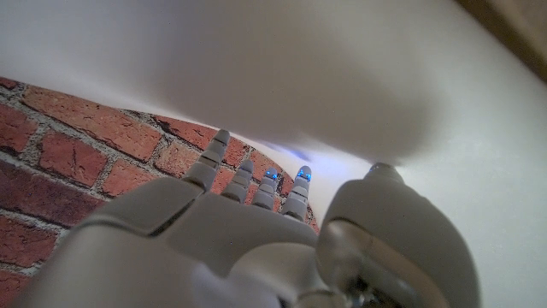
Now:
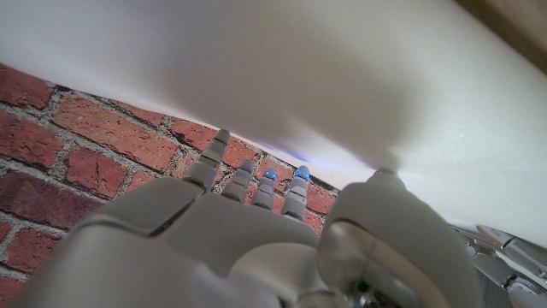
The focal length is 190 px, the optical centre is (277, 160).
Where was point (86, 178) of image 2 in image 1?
[62, 164]
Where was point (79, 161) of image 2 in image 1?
[54, 146]
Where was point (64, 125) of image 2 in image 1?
[37, 107]
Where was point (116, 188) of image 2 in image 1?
[95, 176]
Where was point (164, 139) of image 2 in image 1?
[148, 127]
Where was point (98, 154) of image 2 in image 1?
[75, 140]
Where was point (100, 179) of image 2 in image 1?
[77, 166]
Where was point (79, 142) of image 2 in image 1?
[54, 126]
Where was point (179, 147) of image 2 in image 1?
[163, 136]
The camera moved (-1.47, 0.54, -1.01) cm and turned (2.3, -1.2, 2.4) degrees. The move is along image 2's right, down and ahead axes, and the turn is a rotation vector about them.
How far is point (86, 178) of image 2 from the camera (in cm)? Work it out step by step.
Same point in image 1: (62, 164)
Lens distortion: small
With the camera's turn undone = (62, 164) rotated by (-2.3, 1.2, -2.4) degrees = (71, 180)
Parallax in x = 71 - 86 = -15 px
Pixels from centre = 71 - 277 = -206 px
Depth = (focal length * move right - pixels from centre * move ahead) / parallax = (190 * (-1.47) - (-206) * (-1.01)) / (-15) = (-279.3 - 208.06) / (-15) = -487.36 / (-15) = 32.5 cm
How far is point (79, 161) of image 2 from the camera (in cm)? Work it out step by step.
Same point in image 1: (54, 146)
Lens distortion: small
With the camera's turn undone = (54, 146) rotated by (-2.3, 1.2, -2.4) degrees = (63, 163)
Parallax in x = 63 - 79 = -16 px
Pixels from centre = 63 - 277 = -214 px
Depth = (focal length * move right - pixels from centre * move ahead) / parallax = (190 * (-1.47) - (-214) * (-1.01)) / (-16) = (-279.3 - 216.14) / (-16) = -495.44 / (-16) = 31.0 cm
